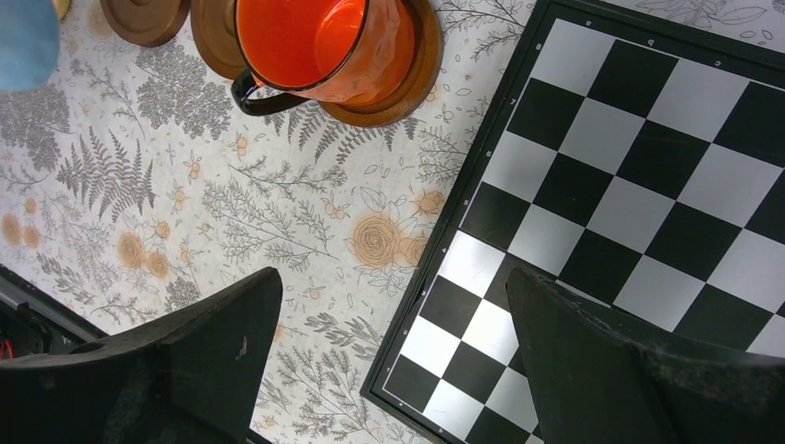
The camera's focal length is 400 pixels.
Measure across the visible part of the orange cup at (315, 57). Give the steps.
Physical size: about 10.6 cm
Edge pixels: (243, 57), (412, 57)
Size in the image = 412 - 243 = 169 px
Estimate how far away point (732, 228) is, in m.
0.220
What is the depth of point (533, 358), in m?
0.122
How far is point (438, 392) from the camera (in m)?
0.297
